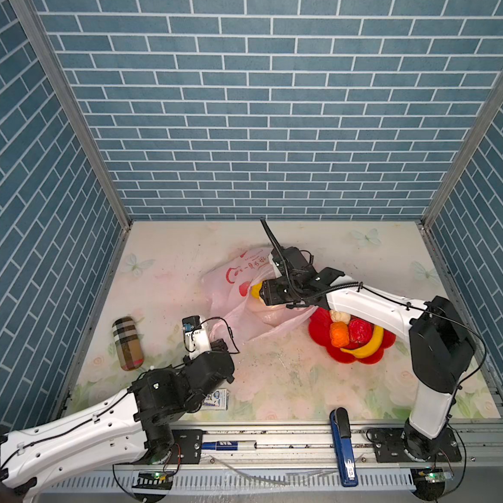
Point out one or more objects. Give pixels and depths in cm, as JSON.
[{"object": "orange fruit", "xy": [338, 329], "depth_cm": 88.9}, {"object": "plaid brown cylinder case", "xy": [130, 349], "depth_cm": 87.5}, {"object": "blue black stapler", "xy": [338, 413], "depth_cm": 75.7}]
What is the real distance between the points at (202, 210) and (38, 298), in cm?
61.6
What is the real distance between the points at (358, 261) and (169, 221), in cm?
74.8
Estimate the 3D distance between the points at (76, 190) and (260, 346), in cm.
72.0
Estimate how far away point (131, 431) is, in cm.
50.8
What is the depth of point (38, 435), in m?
0.461
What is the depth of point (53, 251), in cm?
83.8
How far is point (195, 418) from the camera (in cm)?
79.7
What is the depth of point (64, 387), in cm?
88.7
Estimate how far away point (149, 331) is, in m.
0.948
